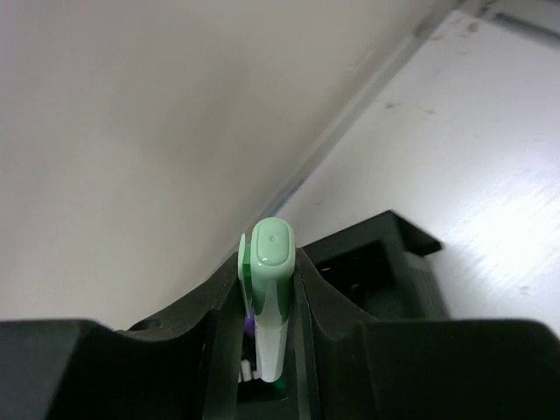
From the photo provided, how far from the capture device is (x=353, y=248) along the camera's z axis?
21.4cm

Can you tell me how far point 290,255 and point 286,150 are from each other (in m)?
0.303

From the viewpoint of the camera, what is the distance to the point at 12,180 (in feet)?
0.887

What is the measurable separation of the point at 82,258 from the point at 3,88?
0.187 metres

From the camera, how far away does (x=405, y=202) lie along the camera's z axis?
1.096 feet

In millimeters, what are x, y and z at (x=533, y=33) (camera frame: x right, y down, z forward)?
(222, -158, 302)

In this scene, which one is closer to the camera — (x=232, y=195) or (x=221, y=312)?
(x=221, y=312)

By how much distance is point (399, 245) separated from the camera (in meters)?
0.200

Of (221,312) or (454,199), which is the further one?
(454,199)

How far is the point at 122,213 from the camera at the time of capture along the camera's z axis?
1.139 ft

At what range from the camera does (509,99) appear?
298 mm

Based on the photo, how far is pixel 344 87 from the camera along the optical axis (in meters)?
0.383

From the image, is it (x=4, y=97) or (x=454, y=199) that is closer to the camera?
(x=4, y=97)

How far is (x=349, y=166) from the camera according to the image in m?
0.383

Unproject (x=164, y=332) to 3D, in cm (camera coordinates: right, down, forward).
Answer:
(-2.2, 2.3, 6.6)

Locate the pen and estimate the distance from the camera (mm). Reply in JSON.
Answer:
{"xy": [272, 262], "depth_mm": 113}

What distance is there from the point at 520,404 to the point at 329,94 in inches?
15.07

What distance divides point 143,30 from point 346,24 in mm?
188
